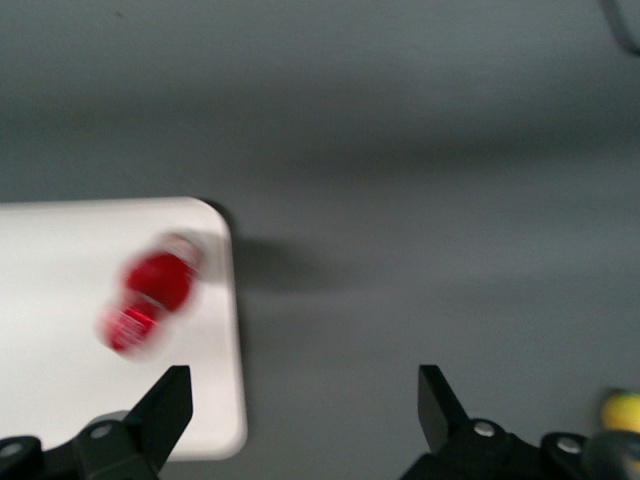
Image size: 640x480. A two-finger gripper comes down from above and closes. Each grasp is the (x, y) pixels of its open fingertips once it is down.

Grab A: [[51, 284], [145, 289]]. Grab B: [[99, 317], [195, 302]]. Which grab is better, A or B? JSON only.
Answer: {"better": "B", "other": "finger_hits_object"}

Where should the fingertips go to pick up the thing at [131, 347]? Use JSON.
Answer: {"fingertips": [[140, 254], [155, 355]]}

